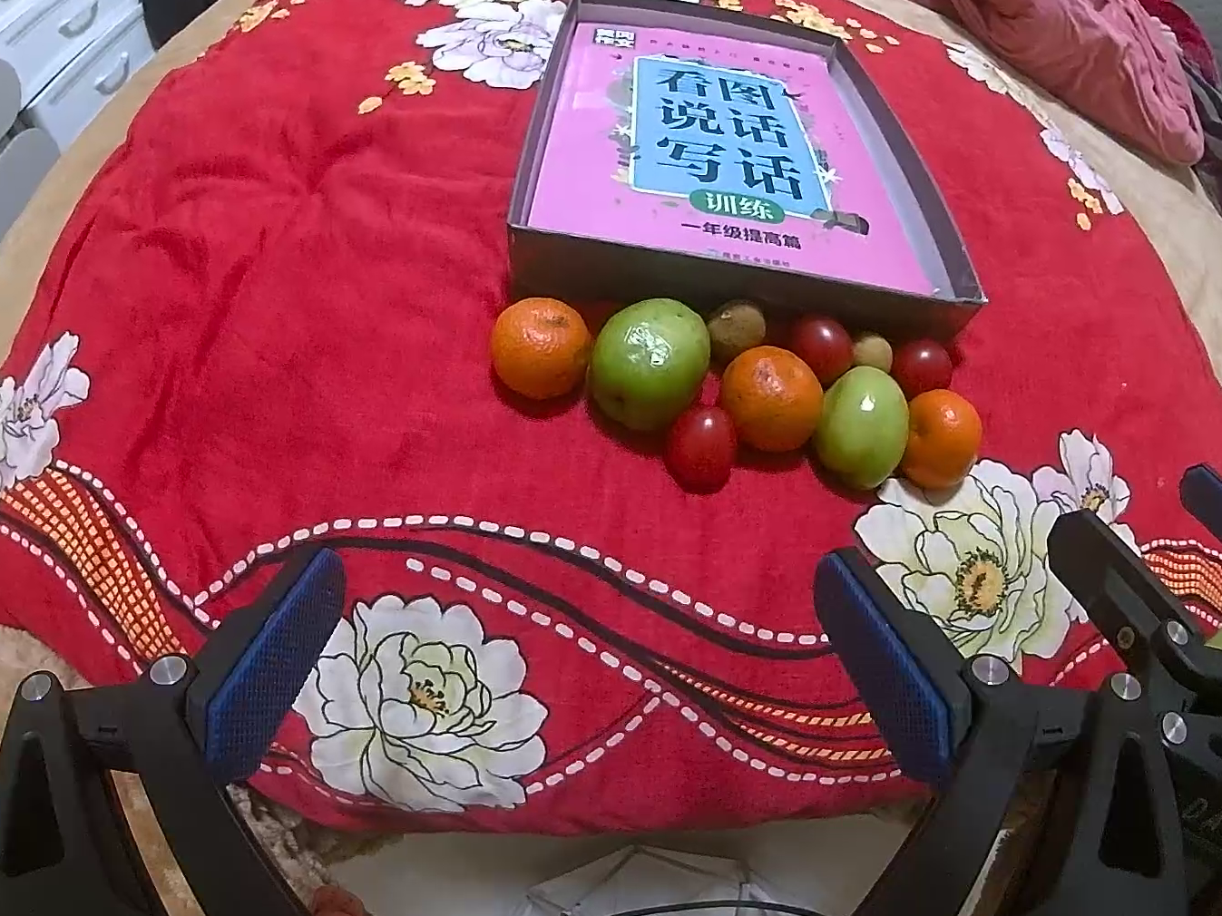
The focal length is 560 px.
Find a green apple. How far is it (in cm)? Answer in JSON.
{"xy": [653, 351], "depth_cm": 20.4}
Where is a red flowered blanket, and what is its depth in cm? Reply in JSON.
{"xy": [245, 367], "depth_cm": 21.2}
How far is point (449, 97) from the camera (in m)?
0.32
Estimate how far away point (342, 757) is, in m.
0.16
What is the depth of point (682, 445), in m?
0.20
